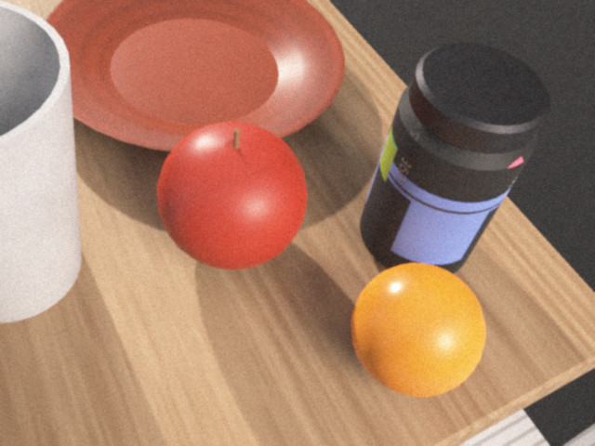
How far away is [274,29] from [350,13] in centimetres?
72.3

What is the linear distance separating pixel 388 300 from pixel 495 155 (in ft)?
0.236

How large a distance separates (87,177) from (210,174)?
0.343ft

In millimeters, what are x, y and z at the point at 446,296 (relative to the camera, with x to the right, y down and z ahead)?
(59, 29, 238)

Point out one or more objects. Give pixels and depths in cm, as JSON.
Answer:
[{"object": "plate", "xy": [197, 65], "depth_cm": 38.9}]

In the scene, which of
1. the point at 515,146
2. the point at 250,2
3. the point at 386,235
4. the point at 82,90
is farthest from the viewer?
the point at 250,2

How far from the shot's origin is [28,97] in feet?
0.816

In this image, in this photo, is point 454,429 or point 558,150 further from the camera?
point 558,150

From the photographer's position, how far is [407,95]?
258 millimetres

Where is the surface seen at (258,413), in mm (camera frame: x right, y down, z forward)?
(-17, 82, 257)

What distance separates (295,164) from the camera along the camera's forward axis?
10.80 inches

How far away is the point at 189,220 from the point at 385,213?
9.2cm

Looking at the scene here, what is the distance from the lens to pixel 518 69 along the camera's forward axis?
0.821 feet

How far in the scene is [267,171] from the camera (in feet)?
0.851

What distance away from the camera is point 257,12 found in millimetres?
422

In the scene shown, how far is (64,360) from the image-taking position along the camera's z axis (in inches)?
10.26

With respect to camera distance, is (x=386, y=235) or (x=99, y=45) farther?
(x=99, y=45)

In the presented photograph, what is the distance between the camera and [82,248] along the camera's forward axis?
297 millimetres
